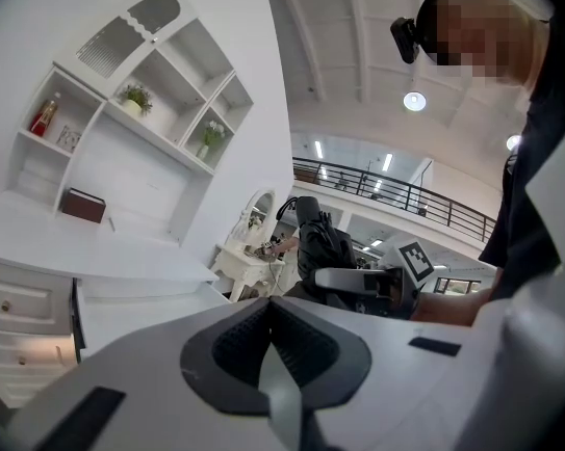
viewer distance to the spot at (231, 153)	1.3 meters
the spot at (279, 149) range from camera	2.0 meters
lens-to-spot at (392, 173) distance	4.8 meters
the spot at (358, 241) ↔ the spot at (234, 294) distance	5.1 meters
distance from camera to the spot at (155, 194)	0.8 meters
the spot at (268, 83) distance from viewpoint	1.3 meters
